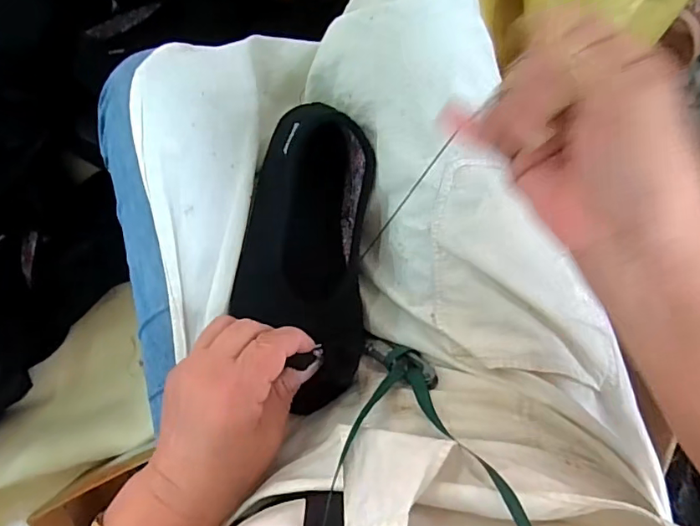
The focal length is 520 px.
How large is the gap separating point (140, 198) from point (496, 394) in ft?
0.93

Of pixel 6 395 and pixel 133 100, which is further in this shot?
pixel 6 395

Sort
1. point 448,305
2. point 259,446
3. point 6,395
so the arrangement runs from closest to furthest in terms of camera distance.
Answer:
point 259,446 < point 448,305 < point 6,395

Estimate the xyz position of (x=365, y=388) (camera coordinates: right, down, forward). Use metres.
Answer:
(0.010, 0.085, 0.357)

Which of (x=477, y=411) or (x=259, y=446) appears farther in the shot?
(x=477, y=411)

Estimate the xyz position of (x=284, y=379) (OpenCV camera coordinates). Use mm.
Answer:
(-42, 75, 332)

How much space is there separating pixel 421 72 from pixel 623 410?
276 mm

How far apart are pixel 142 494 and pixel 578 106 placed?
0.30 meters

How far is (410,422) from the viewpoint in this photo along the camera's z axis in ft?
1.06

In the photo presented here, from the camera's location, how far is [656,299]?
24.6 centimetres

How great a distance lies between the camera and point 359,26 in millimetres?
378

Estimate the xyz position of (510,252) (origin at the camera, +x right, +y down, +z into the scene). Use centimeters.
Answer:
(10.9, -0.7, 36.6)

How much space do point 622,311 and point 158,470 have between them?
0.26m

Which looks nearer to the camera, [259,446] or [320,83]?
[259,446]

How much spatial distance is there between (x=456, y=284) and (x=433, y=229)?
0.140 ft

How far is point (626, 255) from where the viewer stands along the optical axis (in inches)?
9.50

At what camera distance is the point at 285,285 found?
0.36 metres

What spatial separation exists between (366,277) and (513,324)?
0.366ft

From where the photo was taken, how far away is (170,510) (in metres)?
0.28

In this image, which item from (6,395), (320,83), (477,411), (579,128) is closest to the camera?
(579,128)

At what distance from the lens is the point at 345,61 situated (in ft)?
1.28

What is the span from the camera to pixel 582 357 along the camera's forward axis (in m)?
0.38

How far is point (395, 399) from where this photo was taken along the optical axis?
0.34 meters
